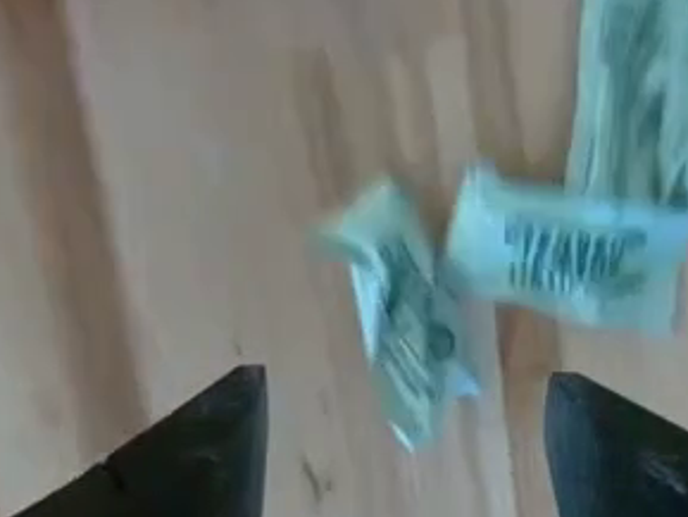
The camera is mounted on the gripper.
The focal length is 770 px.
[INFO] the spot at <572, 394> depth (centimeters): 10.3
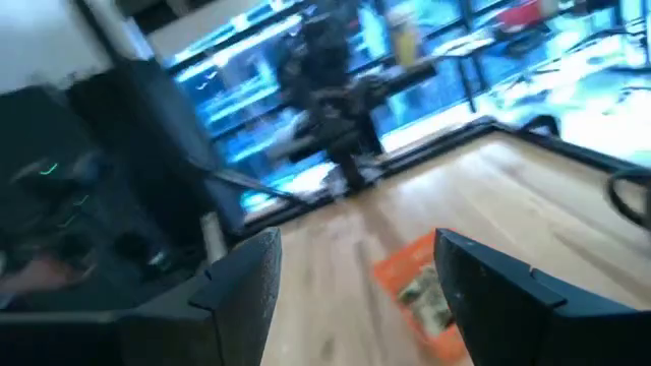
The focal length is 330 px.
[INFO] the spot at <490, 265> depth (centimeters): 7.6
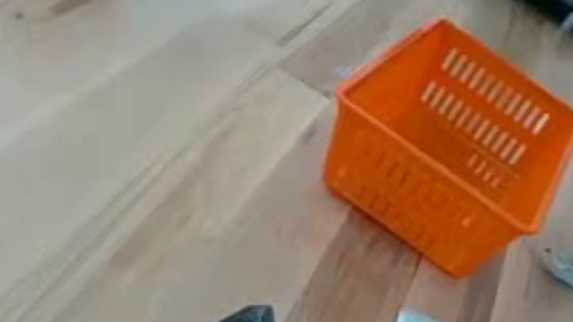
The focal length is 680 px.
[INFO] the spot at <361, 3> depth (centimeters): 53.1
